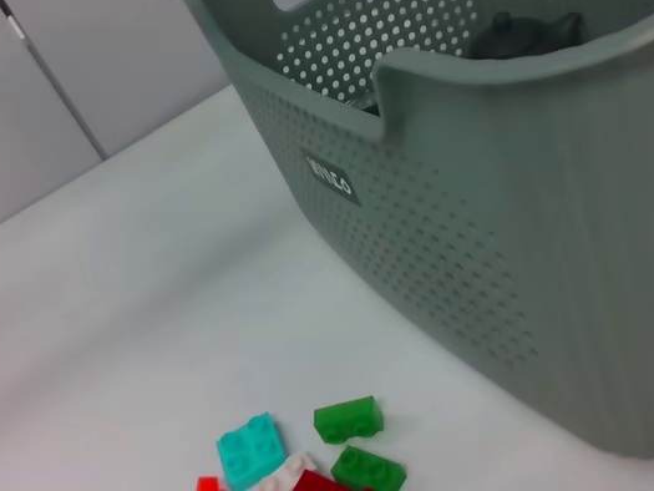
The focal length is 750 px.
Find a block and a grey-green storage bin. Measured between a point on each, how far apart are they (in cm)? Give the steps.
Block: pixel (251, 450), depth: about 38.6 cm
Grey-green storage bin: pixel (525, 203), depth: about 23.6 cm
Offset in the image plane: about 16.2 cm
Depth offset = 38.6 - 23.6 = 15.0 cm
Straight-line distance = sqrt(offset in the image plane^2 + depth offset^2) = sqrt(16.2^2 + 15.0^2) = 22.1 cm
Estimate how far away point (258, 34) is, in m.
0.51
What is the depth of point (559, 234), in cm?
23.6
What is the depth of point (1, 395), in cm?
52.6
